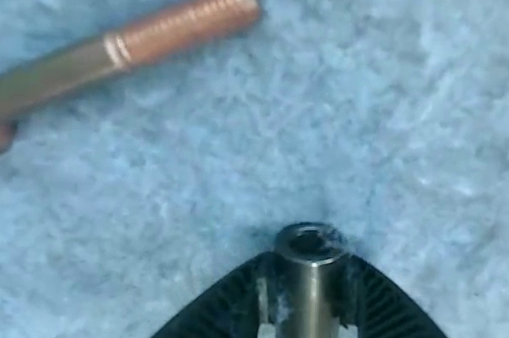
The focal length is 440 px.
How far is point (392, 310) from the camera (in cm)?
10.0
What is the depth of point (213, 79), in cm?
9.6
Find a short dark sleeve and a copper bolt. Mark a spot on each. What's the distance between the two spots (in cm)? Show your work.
Short dark sleeve: at (308, 304), depth ≈ 10.5 cm
Copper bolt: at (122, 44), depth ≈ 8.6 cm
Offset across the image ≈ 6.6 cm
Depth offset = 10.5 - 8.6 = 1.9 cm
Straight-line distance = sqrt(offset across the image^2 + depth offset^2) = sqrt(6.6^2 + 1.9^2) = 6.9 cm
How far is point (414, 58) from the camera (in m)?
0.09
